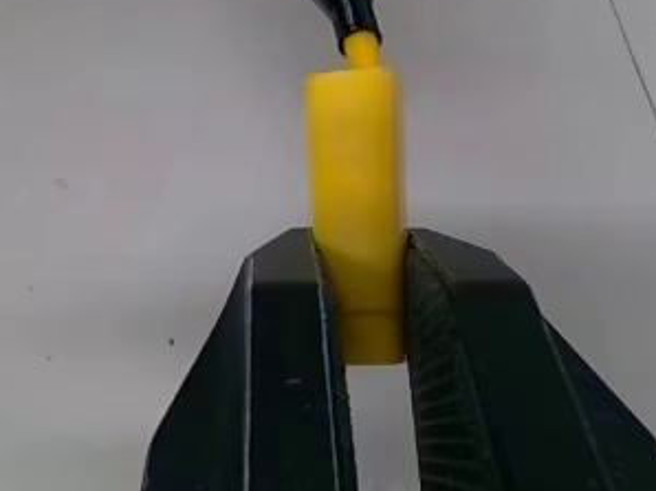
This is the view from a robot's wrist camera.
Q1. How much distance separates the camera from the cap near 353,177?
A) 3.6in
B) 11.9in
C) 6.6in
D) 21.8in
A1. A

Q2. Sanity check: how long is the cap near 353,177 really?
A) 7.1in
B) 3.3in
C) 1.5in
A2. C

